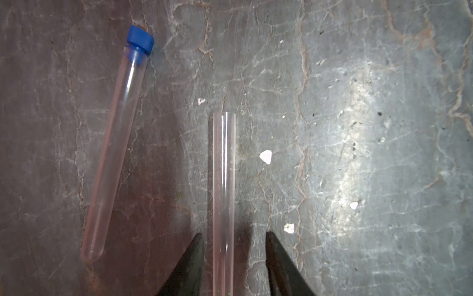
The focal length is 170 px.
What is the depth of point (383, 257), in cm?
10.8
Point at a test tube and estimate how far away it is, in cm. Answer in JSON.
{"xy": [224, 118], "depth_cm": 11.8}
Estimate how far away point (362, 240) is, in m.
0.109
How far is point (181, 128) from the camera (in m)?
0.124
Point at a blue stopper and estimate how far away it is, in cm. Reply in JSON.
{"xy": [140, 39], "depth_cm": 11.4}
